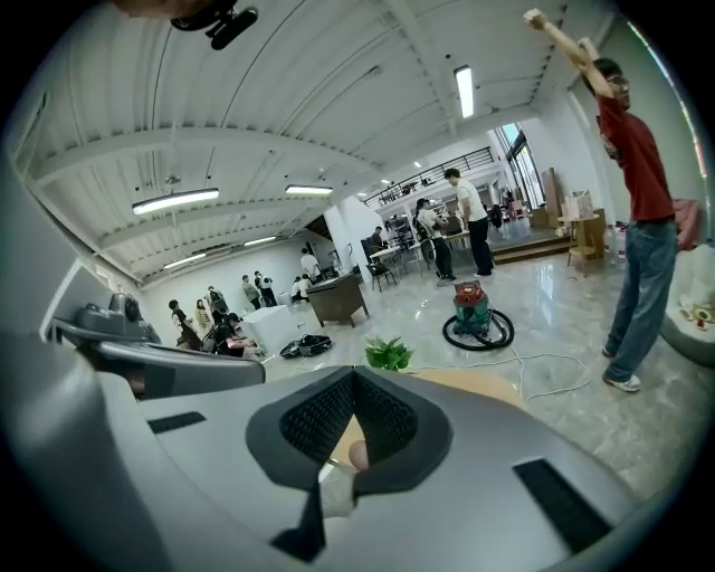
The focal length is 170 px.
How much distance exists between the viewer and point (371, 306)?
3195mm

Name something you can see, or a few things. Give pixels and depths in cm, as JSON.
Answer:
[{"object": "plant", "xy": [387, 353], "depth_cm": 54.3}]

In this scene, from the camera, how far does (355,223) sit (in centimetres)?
540.3

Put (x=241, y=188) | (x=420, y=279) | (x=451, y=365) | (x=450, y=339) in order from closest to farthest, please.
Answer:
(x=451, y=365) < (x=450, y=339) < (x=241, y=188) < (x=420, y=279)

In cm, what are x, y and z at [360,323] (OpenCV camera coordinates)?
(7.2, 63.0, 266.6)

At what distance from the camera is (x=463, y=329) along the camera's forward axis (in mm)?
1451

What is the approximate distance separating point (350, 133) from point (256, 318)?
364.7 centimetres

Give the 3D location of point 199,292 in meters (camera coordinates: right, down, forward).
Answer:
(-4.732, 0.243, 4.045)

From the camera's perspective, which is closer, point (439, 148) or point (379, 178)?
point (439, 148)

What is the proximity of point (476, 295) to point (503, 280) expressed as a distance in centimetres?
133.6

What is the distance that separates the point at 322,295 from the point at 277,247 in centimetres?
430.6

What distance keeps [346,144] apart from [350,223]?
270.5cm

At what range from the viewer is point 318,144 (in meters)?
2.216

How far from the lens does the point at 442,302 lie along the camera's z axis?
7.476ft

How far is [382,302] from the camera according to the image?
3.203m

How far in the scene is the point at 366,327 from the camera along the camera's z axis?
7.971 feet

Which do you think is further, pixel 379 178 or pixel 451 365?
pixel 379 178

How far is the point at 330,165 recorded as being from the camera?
3004 mm
